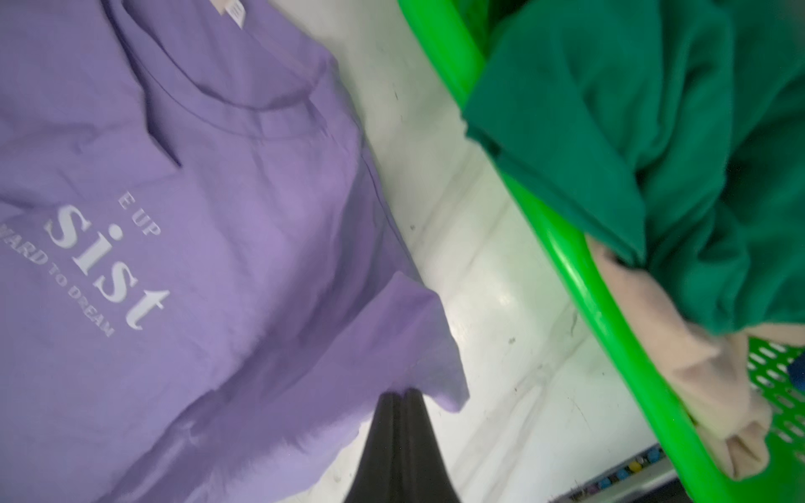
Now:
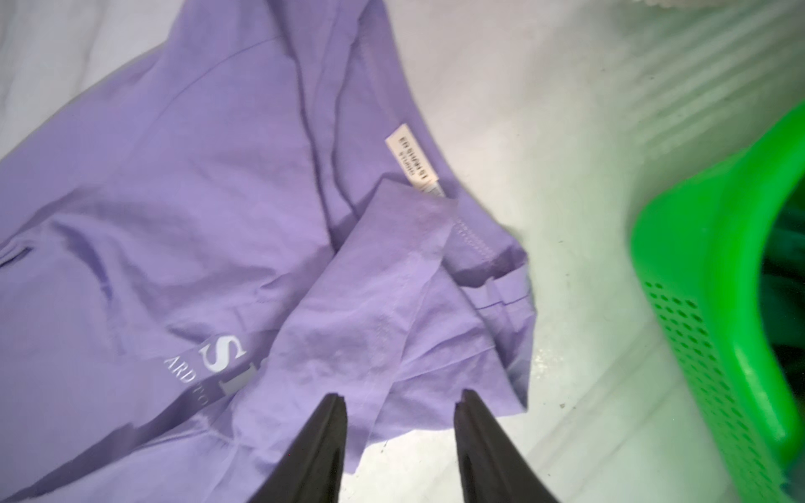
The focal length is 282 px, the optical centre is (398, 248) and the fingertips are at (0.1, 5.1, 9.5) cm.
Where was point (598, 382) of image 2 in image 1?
[443, 196]
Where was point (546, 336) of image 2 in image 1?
[385, 158]
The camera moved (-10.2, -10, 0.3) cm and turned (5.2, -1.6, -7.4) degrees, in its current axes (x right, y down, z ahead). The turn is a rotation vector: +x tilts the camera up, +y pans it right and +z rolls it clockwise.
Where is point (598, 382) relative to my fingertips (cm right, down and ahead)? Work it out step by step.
Match in image 1: (443, 196)
Lens distortion: small, but non-square pixels can throw off triangulation
Depth ≈ 20.1 cm
Right of the camera ≈ 14.3 cm
Down from the camera ≈ 8.9 cm
From the fingertips = (right, down, depth) − fingertips = (14.3, 8.9, 20.1) − (0.1, 5.1, 9.5) = (14.2, 3.8, 10.6) cm
Is that point where the fingertips would close? no
